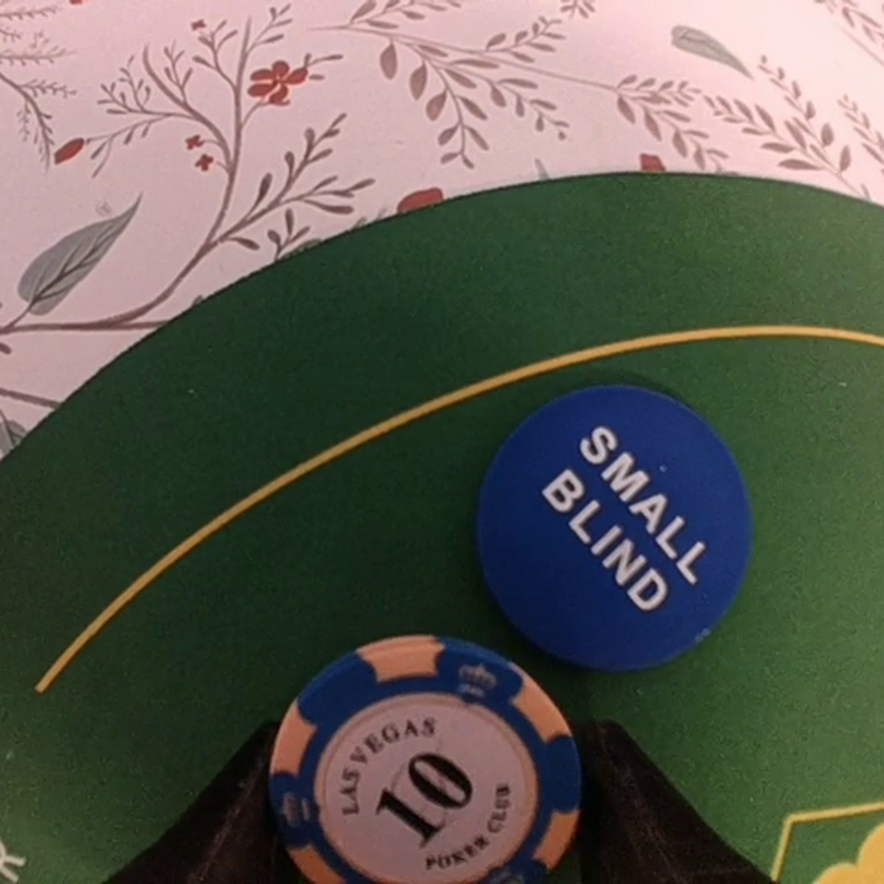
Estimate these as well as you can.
| the blue disc near (614, 516) left or right of hand | Right. |
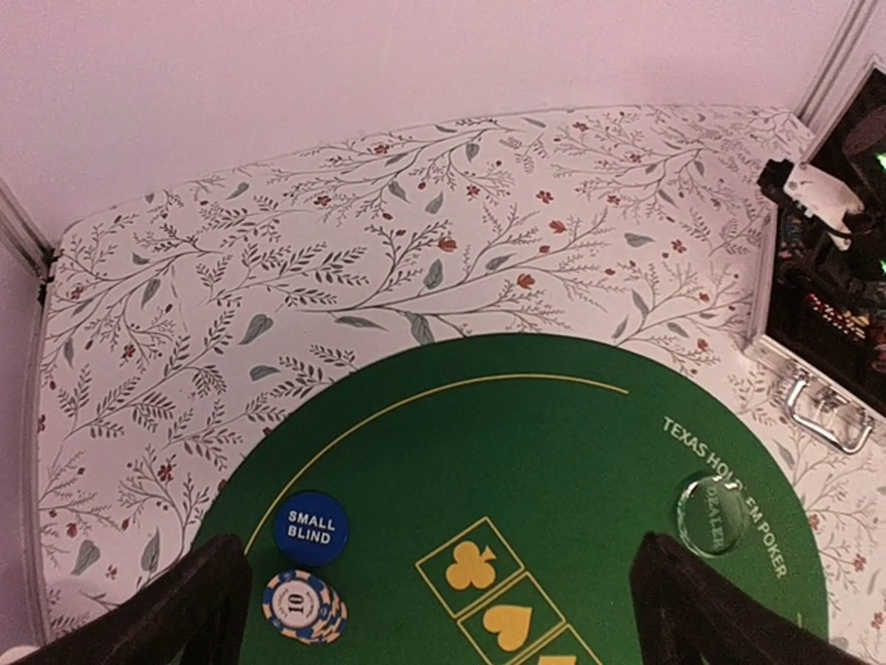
| the case handle left or right of hand | Right. |
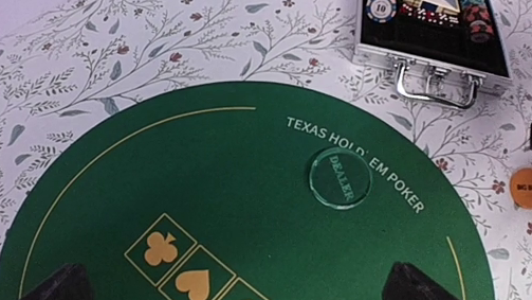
| the orange disc left or right of hand | Right. |
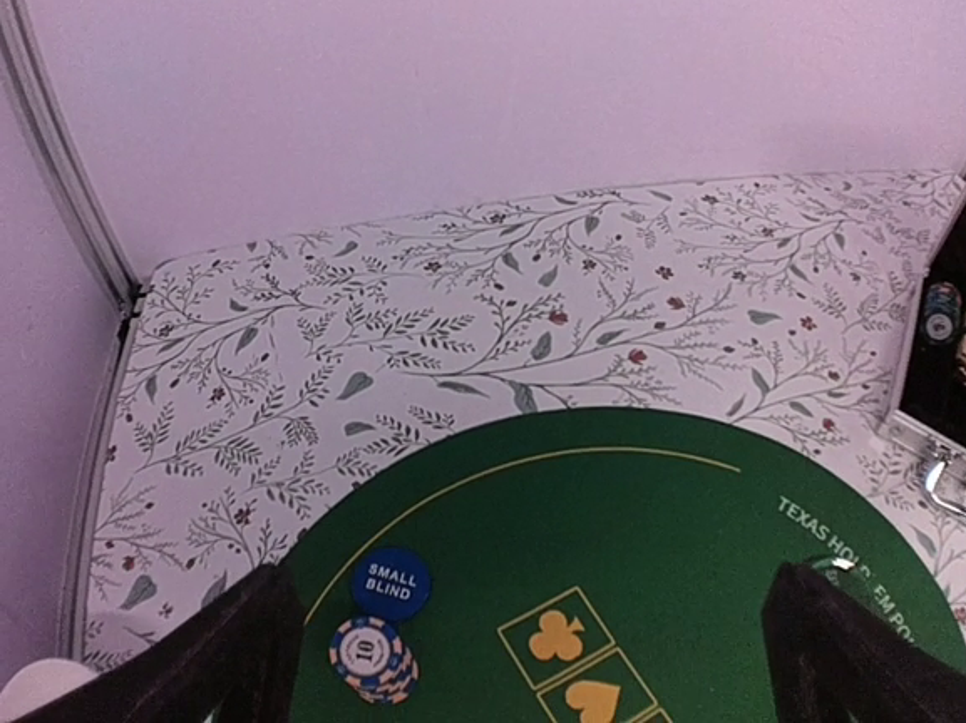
| the case handle left or right of hand | Right. |
